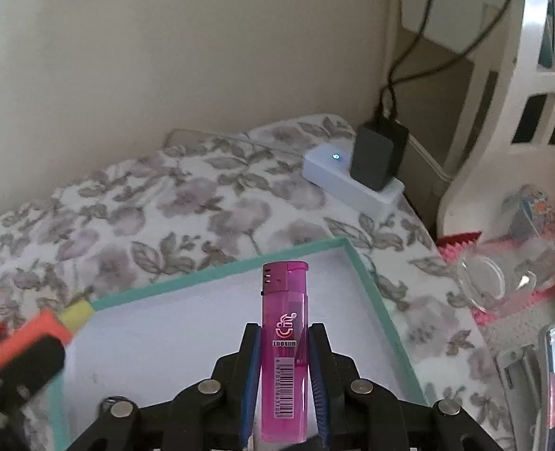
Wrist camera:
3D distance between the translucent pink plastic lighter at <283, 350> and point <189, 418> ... 5.8 cm
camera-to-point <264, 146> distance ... 39.7 cm
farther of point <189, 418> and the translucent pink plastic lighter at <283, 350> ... the translucent pink plastic lighter at <283, 350>
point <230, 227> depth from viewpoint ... 30.4 cm
